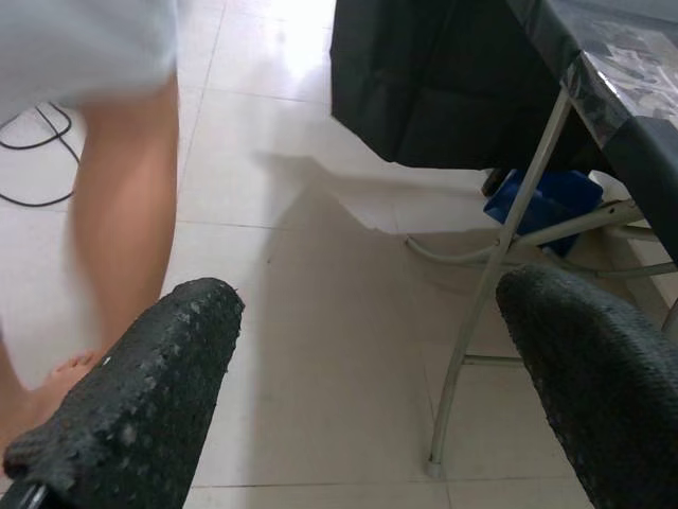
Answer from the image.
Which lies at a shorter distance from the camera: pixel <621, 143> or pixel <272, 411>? pixel <621, 143>
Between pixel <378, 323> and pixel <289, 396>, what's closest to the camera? pixel <289, 396>
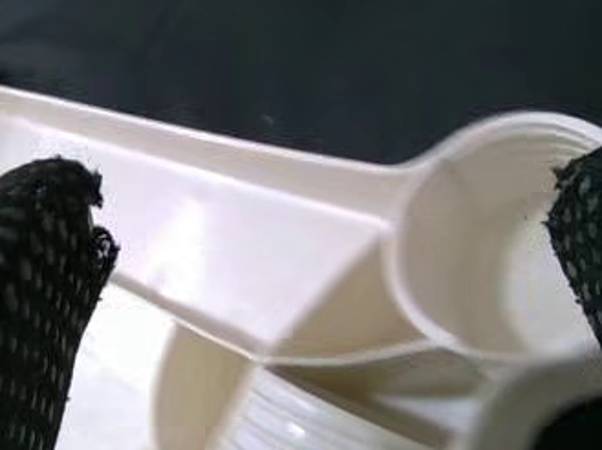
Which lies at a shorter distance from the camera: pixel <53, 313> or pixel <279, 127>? pixel <53, 313>
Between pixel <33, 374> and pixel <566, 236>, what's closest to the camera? pixel <33, 374>
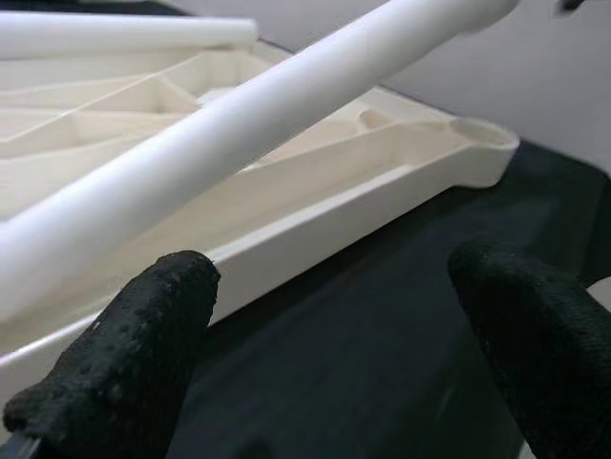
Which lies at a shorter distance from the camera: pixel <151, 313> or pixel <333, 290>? pixel <151, 313>
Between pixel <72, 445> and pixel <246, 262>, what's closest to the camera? pixel <72, 445>
